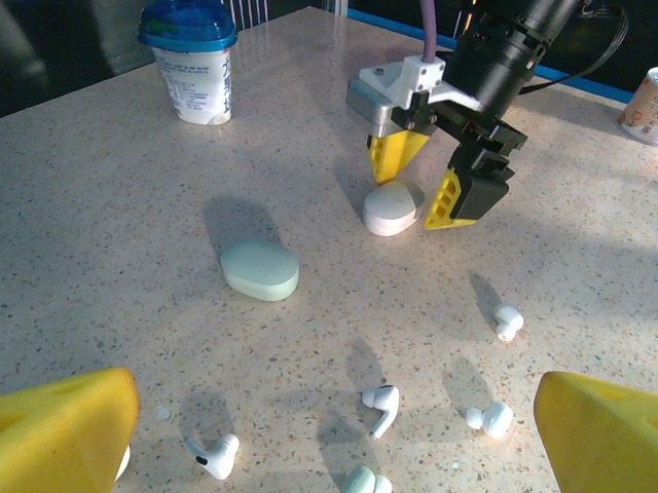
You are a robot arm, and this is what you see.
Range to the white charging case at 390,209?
33.7 cm
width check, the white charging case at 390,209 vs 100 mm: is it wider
No
